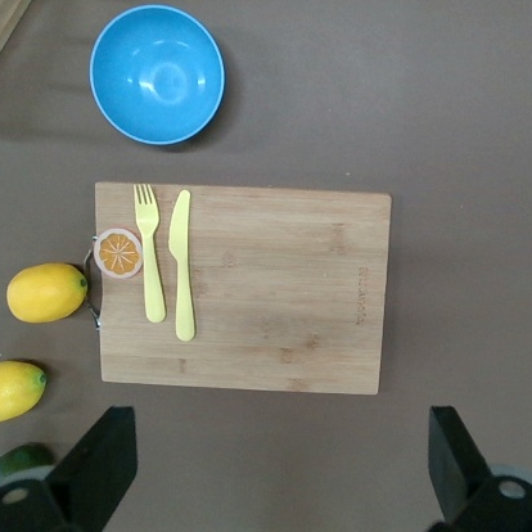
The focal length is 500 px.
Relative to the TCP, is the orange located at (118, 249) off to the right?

nope

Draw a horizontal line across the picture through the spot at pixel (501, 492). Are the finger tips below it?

nope

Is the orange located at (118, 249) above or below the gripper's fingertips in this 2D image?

above

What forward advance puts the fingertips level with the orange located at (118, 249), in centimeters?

39.5cm

